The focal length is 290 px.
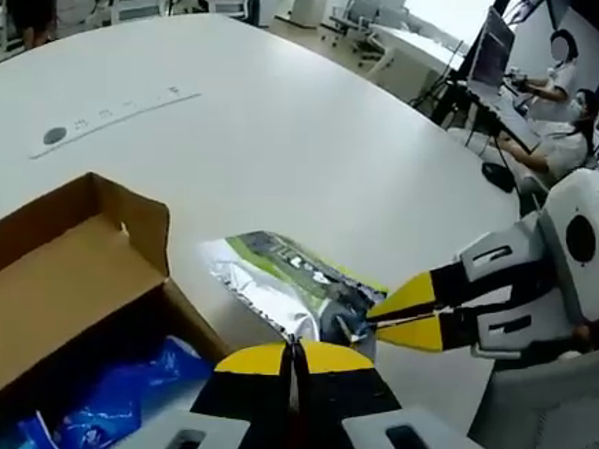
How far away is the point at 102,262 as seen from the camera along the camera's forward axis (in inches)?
6.11

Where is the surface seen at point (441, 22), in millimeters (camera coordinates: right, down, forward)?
(2222, -3088, 3289)

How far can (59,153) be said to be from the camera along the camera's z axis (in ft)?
0.891

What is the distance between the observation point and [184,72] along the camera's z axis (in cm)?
47.1

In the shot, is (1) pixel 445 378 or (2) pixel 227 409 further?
(1) pixel 445 378

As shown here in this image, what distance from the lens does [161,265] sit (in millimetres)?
142

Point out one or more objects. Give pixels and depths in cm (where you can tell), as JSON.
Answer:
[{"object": "round white table", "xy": [258, 120], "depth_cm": 41.6}, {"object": "open cardboard shoe box", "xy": [13, 312]}]

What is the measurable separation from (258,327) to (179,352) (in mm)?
87

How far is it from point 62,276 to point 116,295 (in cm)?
6.6

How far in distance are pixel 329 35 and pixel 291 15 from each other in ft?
2.338

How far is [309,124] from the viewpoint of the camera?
1.465 ft

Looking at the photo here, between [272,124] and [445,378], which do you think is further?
[272,124]

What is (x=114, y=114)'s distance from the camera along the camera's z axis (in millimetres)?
343

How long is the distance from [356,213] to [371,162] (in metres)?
0.121

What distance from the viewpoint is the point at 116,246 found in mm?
171

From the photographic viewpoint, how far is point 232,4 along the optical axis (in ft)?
7.182

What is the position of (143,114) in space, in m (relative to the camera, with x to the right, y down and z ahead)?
(-0.227, -0.158, 0.358)

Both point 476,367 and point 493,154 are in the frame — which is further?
point 493,154
